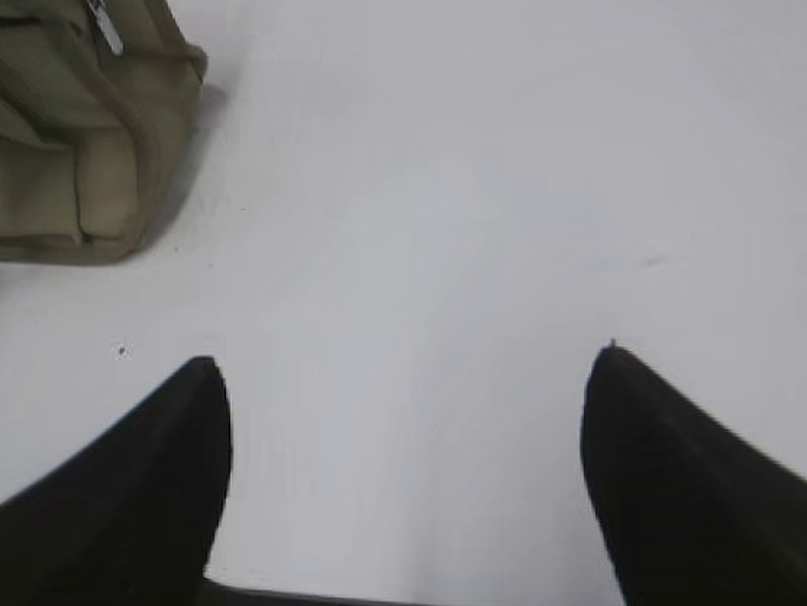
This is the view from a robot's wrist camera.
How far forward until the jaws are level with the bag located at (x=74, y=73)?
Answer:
24.1 centimeters
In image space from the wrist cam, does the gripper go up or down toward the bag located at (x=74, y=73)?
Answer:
up
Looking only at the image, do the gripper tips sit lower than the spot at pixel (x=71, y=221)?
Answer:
yes
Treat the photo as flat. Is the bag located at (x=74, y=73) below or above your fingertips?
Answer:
above
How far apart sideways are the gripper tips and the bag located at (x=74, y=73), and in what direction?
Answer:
14.9 centimeters left
